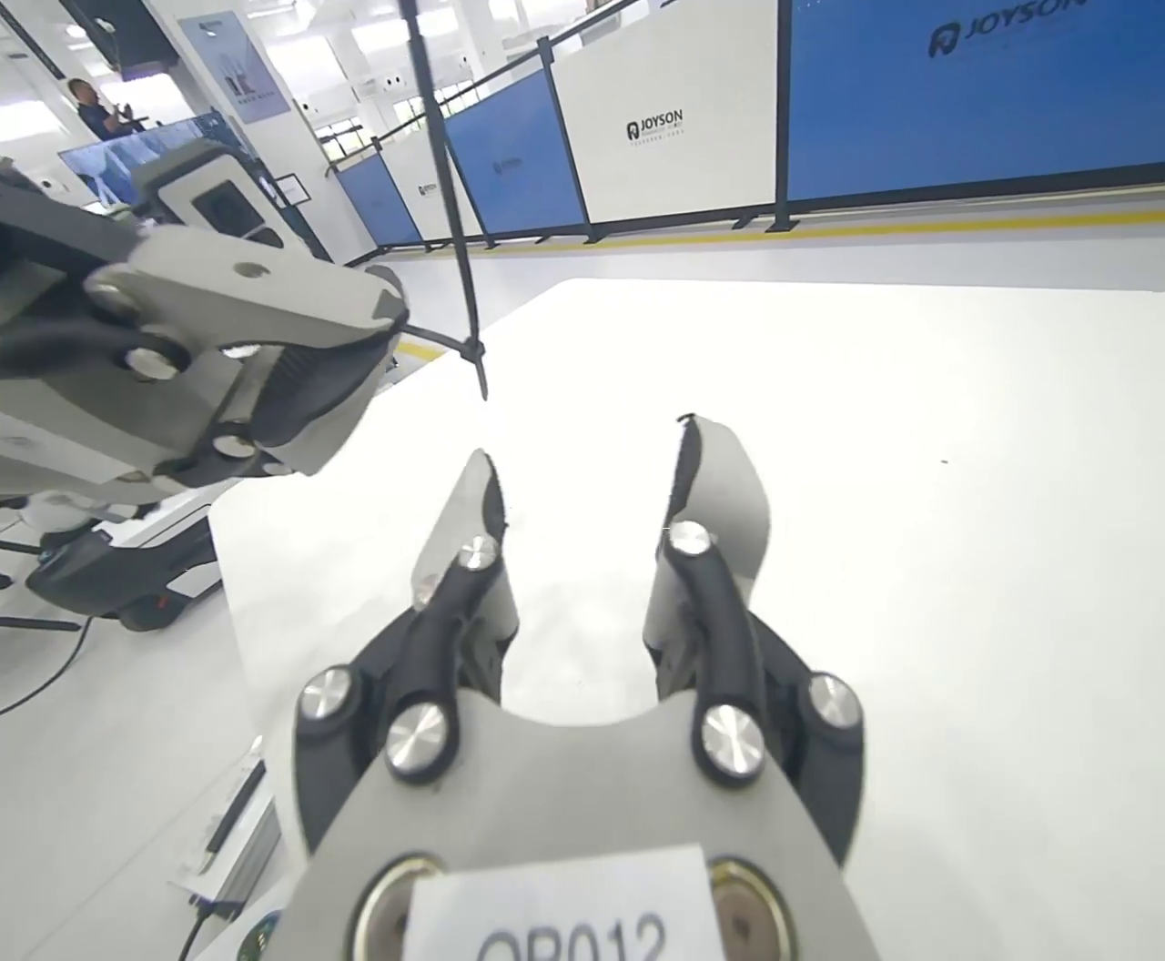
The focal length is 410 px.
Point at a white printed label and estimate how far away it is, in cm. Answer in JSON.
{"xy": [644, 905], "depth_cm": 4.5}
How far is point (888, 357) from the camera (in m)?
0.32
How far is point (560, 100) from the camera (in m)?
2.44
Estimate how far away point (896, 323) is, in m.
0.34
